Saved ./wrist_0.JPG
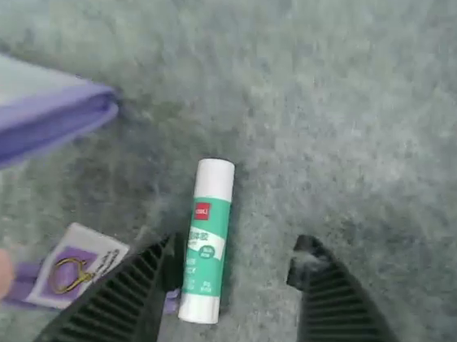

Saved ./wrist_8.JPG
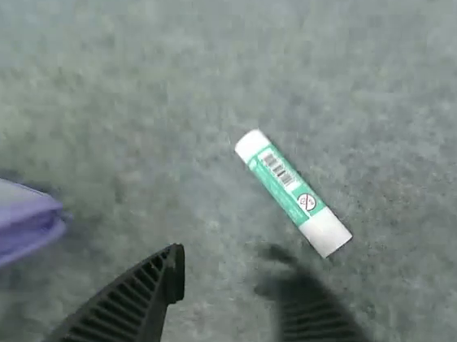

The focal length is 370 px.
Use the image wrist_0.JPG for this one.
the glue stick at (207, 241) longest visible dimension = 3.2 inches
